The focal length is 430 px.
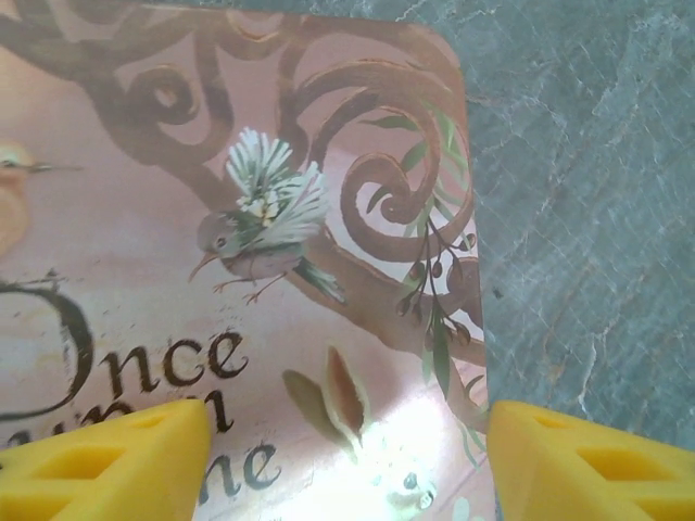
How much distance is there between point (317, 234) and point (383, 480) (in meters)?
0.067

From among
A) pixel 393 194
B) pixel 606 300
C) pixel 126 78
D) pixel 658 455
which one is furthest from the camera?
pixel 606 300

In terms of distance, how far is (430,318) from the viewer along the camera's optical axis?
11.4 centimetres

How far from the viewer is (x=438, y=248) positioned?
4.50 inches

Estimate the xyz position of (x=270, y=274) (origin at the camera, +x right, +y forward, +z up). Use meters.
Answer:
(-0.017, 0.100, -0.003)

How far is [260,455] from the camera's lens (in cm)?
10.1

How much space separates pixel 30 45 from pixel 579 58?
262 mm

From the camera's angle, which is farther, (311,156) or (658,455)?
(311,156)

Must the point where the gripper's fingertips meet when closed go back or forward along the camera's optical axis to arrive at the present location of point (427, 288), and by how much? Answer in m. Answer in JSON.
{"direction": "forward", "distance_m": 0.020}

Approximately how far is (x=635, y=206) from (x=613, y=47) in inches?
3.76

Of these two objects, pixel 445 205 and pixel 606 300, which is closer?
pixel 445 205

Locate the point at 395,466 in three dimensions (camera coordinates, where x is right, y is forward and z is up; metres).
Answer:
(0.014, 0.113, -0.054)

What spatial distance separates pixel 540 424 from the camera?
78mm

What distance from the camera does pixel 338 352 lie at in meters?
0.106

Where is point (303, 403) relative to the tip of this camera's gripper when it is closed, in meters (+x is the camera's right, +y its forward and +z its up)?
(-0.011, 0.010, 0.000)

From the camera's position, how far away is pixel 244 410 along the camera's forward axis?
0.099 m

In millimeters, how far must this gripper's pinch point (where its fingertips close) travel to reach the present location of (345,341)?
20

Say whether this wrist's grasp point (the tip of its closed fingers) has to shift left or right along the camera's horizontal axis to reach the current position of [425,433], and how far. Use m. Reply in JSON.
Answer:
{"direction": "right", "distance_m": 0.021}

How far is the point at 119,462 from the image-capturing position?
6.5cm

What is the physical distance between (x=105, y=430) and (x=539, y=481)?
75 mm

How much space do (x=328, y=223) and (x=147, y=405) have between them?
2.26 inches

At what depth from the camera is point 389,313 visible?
0.361 feet

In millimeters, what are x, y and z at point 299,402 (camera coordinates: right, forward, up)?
(-10, 103, -34)

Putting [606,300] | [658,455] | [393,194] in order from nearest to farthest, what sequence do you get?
1. [658,455]
2. [393,194]
3. [606,300]

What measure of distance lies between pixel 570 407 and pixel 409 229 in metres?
0.201

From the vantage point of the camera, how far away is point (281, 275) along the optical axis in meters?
0.100
